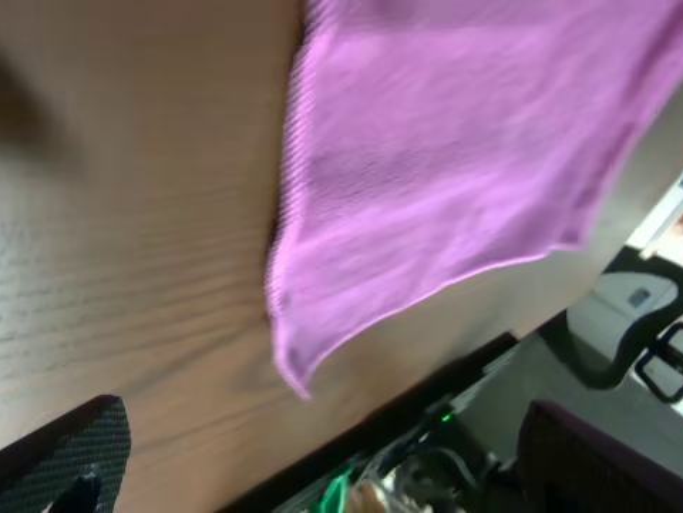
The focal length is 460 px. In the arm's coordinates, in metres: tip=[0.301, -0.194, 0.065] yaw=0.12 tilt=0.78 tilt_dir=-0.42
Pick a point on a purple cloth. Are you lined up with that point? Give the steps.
Purple cloth: pixel (475, 104)
Where the gripper would land, going straight down: (150, 225)
Offset right in the picture ≈ 0.144 m
Offset up in the picture ≈ -0.008 m (as if seen from straight overhead; perspective puts the point's pixel above the landing spot)
Picture right, in the arm's axes = (cos(yaw), sin(yaw)) = (cos(0.12), sin(0.12)) = (0.993, 0.120)
Picture up, in the arm's axes = (-sin(yaw), cos(yaw)) = (-0.120, 0.993)
Move = offset right × picture right + offset up × picture up = 0.144 × (0.993, 0.120) + (-0.008) × (-0.120, 0.993) = (0.144, 0.009) m
Goal = tip + move = (0.301, -0.194) + (0.144, 0.009) = (0.445, -0.185) m
Length of the move = √(0.144² + 0.009²) = 0.144 m
Lined up (within 0.02 m)? 0.144 ≥ 0.02, so no
